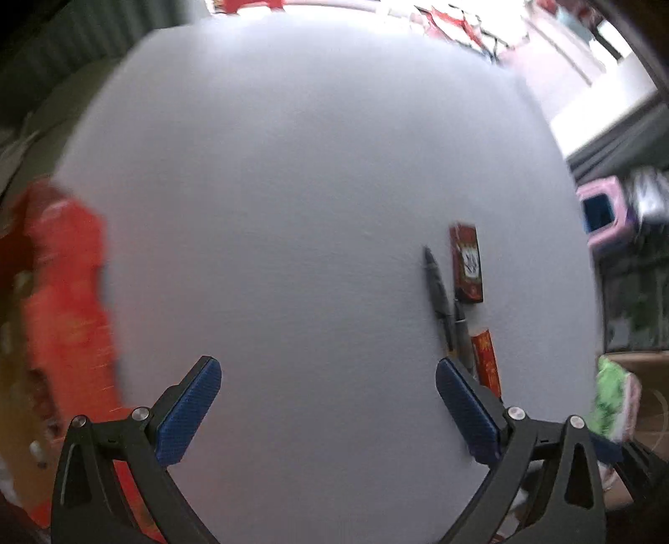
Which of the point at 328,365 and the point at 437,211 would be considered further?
the point at 437,211

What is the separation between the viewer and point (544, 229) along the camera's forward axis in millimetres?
219

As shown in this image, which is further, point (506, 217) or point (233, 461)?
point (506, 217)

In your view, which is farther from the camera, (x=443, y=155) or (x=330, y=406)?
(x=443, y=155)

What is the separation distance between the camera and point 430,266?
0.176m

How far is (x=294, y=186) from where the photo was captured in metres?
0.170

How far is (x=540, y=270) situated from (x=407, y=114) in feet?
0.692

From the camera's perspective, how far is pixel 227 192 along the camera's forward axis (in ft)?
0.528

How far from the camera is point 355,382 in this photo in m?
0.153

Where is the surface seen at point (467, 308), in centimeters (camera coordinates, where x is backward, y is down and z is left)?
(-17.7, 1.8, -10.6)

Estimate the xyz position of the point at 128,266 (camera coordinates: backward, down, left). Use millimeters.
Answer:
(-140, -12, 140)

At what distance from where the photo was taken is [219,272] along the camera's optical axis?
15.1 cm

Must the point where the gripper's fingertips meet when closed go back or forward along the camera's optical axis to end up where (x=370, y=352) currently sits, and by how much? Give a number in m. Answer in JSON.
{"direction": "forward", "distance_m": 0.028}

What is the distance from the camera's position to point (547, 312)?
19.8 cm

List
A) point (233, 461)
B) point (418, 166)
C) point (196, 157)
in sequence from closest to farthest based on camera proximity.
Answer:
1. point (233, 461)
2. point (196, 157)
3. point (418, 166)

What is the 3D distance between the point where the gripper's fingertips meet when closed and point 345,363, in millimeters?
30

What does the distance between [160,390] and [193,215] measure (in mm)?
119

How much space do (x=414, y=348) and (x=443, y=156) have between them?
0.572 feet

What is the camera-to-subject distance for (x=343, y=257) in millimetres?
166

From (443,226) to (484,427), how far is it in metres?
0.159

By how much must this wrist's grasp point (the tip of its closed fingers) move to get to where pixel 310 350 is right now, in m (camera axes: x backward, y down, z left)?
(-0.022, 0.005, 0.011)

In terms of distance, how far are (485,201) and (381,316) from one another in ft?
0.510

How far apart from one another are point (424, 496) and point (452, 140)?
326 millimetres

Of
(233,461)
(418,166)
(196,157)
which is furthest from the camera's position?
(418,166)

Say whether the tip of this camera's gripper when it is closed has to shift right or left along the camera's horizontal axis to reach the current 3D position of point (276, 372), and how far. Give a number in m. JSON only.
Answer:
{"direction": "left", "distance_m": 0.032}

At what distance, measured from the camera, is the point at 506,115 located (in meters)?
0.256

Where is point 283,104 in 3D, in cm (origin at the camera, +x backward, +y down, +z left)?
(-18.4, -15.7, 4.0)
